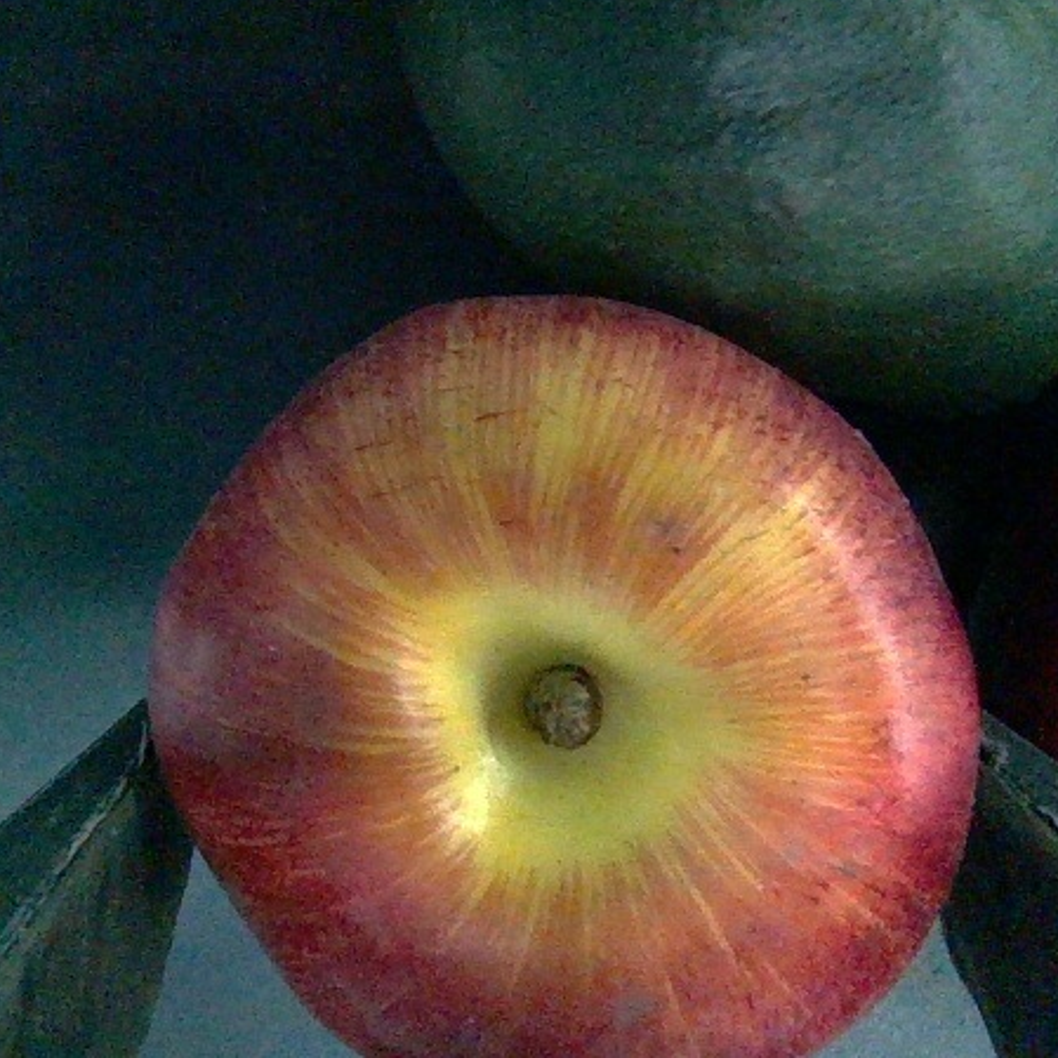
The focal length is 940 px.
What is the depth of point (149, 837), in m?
0.080
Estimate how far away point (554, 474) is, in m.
0.069
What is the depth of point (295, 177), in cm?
14.0
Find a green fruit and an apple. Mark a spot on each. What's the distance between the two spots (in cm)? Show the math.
Green fruit: at (816, 140), depth ~ 8.4 cm
Apple: at (564, 682), depth ~ 7.2 cm
Gap across the image ~ 5.2 cm
Depth gap = 8.4 - 7.2 = 1.2 cm
Straight-line distance = sqrt(gap across the image**2 + depth gap**2) = sqrt(5.2**2 + 1.2**2) = 5.3 cm
